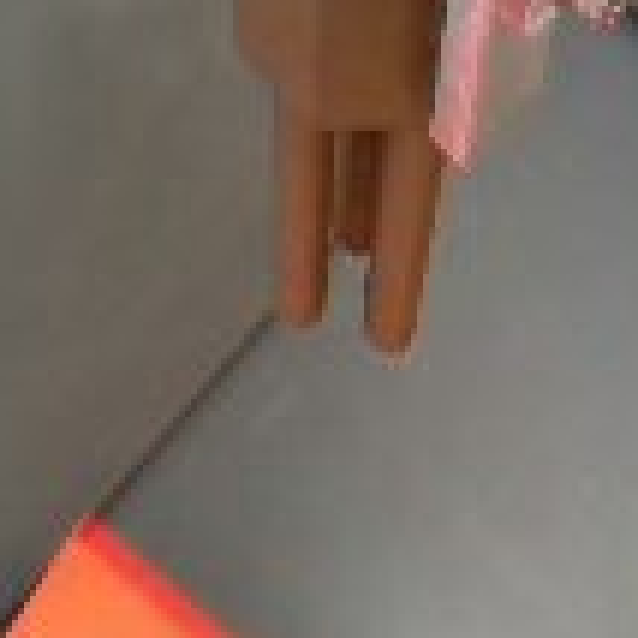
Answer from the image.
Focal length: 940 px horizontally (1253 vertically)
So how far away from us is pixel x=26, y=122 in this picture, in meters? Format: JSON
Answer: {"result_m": 0.379}
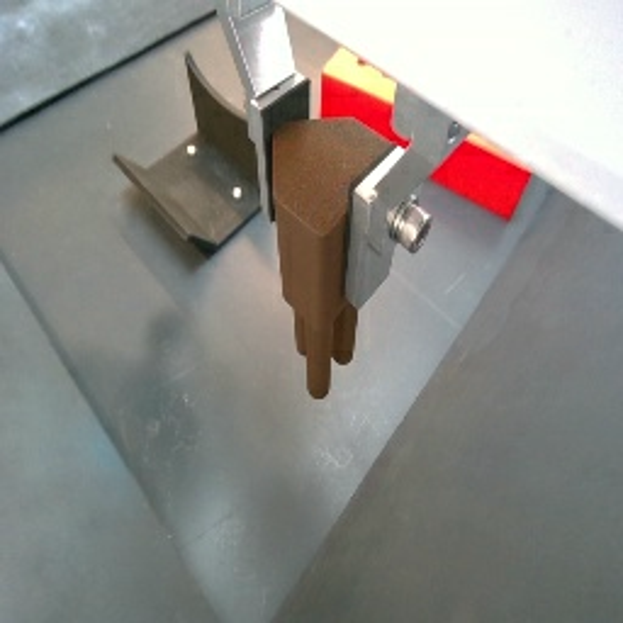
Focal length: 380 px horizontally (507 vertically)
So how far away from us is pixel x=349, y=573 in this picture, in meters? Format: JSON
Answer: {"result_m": 0.217}
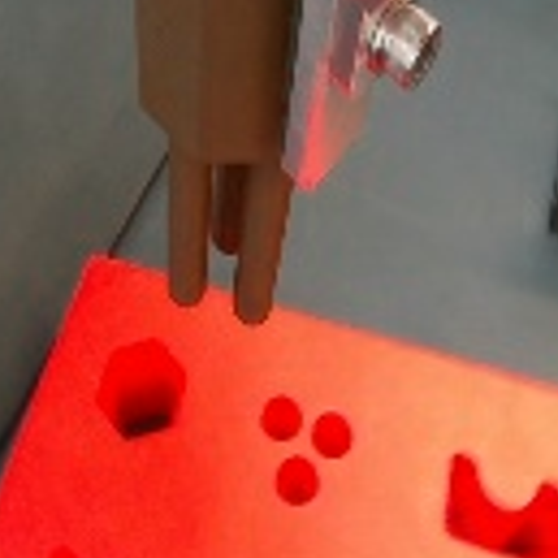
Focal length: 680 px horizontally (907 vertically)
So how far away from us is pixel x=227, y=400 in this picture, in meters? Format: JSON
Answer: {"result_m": 0.276}
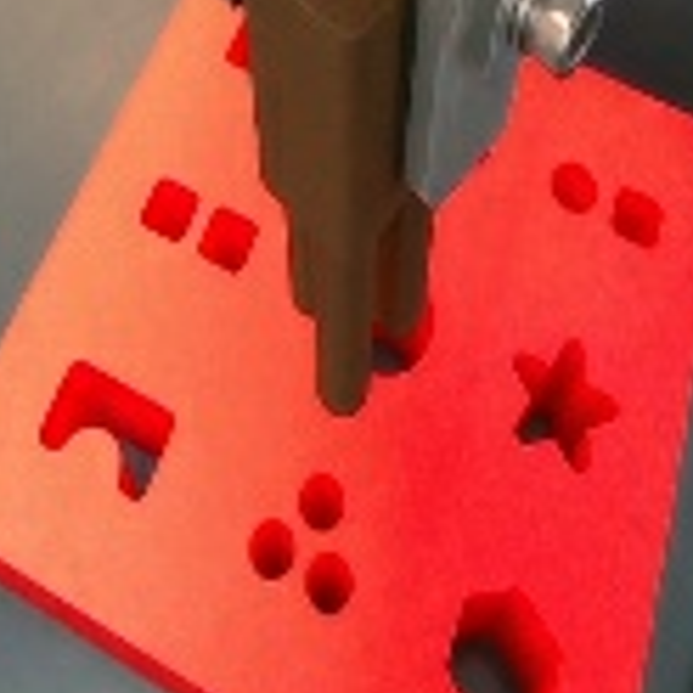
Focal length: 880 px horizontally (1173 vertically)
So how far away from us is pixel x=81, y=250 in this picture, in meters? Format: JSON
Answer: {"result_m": 0.323}
